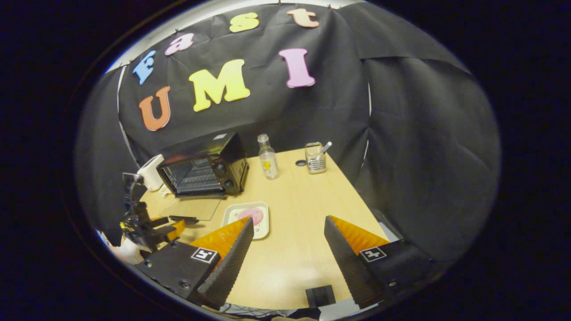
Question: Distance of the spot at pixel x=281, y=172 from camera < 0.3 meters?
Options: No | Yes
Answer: No

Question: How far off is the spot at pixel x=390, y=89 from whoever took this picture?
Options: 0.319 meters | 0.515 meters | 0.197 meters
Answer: 0.515 meters

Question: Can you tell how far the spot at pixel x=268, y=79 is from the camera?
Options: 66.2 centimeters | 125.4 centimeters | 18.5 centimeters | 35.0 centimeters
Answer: 66.2 centimeters

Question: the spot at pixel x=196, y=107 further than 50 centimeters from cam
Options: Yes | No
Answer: Yes

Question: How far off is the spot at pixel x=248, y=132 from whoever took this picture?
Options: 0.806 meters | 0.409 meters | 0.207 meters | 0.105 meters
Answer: 0.806 meters

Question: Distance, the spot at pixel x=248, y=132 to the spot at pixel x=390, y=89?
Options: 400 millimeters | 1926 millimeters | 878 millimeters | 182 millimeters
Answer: 878 millimeters

